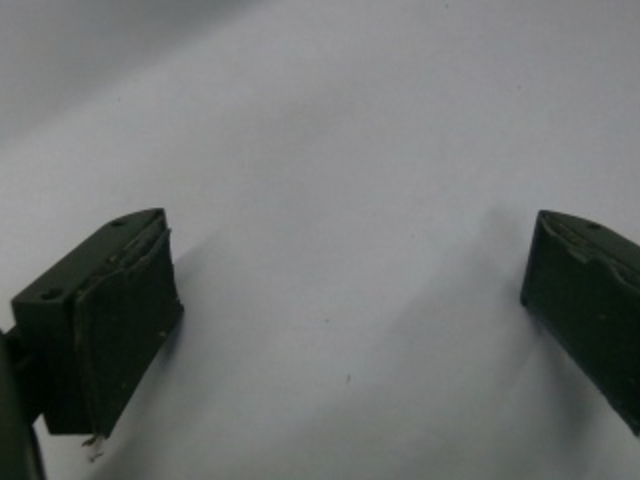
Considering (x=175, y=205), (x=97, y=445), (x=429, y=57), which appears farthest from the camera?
(x=429, y=57)

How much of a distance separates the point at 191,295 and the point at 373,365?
0.044 meters

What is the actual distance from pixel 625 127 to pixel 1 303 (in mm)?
168

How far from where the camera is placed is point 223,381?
9.1cm

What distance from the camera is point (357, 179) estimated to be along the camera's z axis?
11.3 cm

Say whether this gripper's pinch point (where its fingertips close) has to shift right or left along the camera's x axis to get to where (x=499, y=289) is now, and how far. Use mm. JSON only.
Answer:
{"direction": "right", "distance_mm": 31}

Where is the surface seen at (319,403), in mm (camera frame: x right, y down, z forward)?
(0, 34, 90)

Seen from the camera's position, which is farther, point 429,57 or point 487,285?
point 429,57

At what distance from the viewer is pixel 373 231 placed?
10.7cm

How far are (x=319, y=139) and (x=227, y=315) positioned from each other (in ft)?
0.176

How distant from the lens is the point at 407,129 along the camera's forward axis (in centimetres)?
12.1

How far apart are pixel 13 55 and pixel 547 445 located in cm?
17.6

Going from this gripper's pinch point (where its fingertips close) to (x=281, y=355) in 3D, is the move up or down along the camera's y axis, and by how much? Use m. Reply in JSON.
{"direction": "down", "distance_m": 0.018}

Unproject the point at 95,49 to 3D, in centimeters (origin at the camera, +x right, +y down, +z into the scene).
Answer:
(-6.9, -5.9, 13.2)

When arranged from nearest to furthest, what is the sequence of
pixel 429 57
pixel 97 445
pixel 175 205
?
pixel 97 445 → pixel 175 205 → pixel 429 57

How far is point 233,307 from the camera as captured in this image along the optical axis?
9.8 centimetres

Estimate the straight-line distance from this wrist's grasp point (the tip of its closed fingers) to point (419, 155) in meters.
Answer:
0.034

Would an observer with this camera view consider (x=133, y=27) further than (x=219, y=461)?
Yes

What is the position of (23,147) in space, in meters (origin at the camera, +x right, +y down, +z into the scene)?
(-0.080, -0.025, 0.116)

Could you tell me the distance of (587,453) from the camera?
8.6 cm

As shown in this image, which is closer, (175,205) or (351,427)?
(351,427)

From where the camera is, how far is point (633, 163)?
0.385 feet

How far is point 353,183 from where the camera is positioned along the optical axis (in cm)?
11.3

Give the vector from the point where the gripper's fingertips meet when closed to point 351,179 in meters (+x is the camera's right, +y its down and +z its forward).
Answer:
(-0.003, -0.022, 0.001)

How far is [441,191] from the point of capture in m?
0.112

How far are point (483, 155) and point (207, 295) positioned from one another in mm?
81
